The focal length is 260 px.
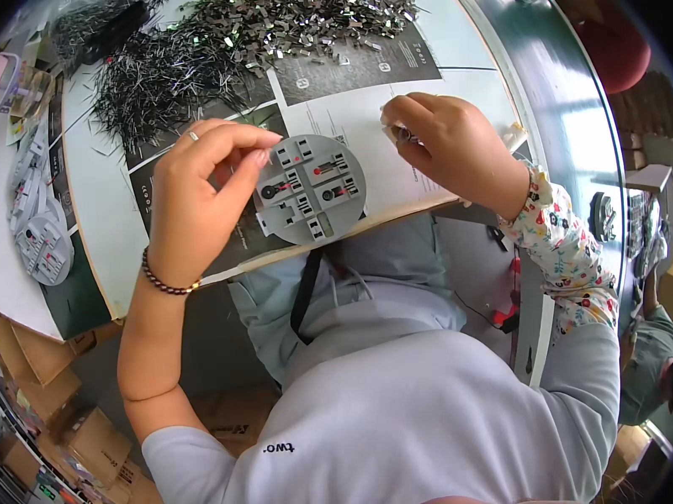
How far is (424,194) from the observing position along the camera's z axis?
0.258 metres

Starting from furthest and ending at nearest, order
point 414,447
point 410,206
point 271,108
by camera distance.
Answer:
point 410,206, point 271,108, point 414,447

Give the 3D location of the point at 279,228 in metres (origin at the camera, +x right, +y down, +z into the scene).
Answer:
(-0.052, -0.022, 0.233)

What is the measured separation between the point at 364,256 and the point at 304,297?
11.7cm

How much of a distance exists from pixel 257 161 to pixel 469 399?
0.237 meters

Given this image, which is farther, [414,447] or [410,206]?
[410,206]

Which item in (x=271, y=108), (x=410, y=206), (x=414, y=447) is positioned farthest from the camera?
(x=410, y=206)

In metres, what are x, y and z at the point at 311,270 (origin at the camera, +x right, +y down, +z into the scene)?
(-0.042, 0.032, 0.432)

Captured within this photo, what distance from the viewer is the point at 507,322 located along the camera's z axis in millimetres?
640

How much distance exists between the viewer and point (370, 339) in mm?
314

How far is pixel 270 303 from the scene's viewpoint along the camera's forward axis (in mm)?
403

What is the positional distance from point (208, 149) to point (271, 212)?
10.2 cm

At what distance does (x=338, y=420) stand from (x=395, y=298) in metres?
0.231

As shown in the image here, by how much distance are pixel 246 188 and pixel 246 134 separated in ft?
0.125

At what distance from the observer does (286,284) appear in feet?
1.300

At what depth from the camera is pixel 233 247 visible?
0.244 meters

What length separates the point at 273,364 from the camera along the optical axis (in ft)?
1.335

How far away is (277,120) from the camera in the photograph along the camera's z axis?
0.225 m

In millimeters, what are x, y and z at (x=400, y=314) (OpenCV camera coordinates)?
(91, 87, 350)

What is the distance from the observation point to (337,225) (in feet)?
0.792

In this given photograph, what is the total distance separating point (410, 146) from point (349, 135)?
0.071 metres

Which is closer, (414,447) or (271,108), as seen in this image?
(414,447)
